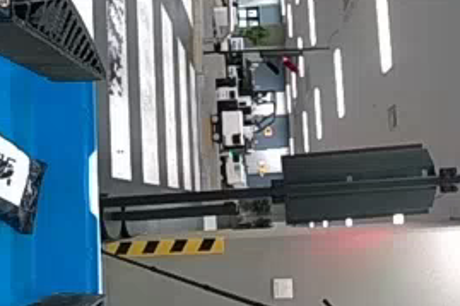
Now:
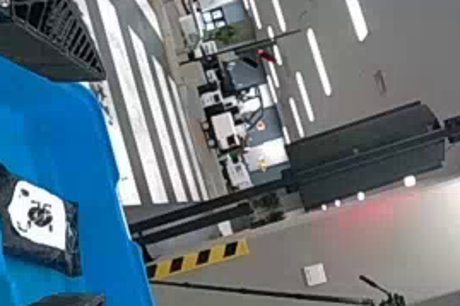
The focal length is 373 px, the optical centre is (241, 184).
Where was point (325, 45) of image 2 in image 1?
[348, 68]
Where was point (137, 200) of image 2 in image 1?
[128, 175]
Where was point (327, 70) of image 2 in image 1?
[345, 93]
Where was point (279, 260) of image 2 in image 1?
[251, 266]
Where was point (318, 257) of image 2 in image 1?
[290, 272]
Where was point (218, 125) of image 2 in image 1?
[226, 121]
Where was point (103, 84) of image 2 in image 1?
[121, 55]
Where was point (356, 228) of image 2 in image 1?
[333, 252]
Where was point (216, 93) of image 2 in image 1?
[232, 89]
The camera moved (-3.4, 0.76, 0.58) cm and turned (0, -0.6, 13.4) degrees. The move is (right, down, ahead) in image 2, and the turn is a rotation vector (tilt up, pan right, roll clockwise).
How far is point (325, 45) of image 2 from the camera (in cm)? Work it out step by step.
Same point in image 1: (348, 68)
Lens distortion: small
Corrected for the turn = (348, 68) rotated by (0, 0.6, -13.4) degrees = (322, 46)
Parallax in x = 322 - 325 = -3 px, too small to triangulate
Estimated depth: about 643.5 cm
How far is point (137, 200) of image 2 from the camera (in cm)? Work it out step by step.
Same point in image 1: (128, 175)
Lens distortion: small
Corrected for the turn = (128, 175) rotated by (0, 0.6, -13.4) degrees = (133, 201)
Parallax in x = 133 - 137 = -4 px, too small to triangulate
Estimated depth: about 301.9 cm
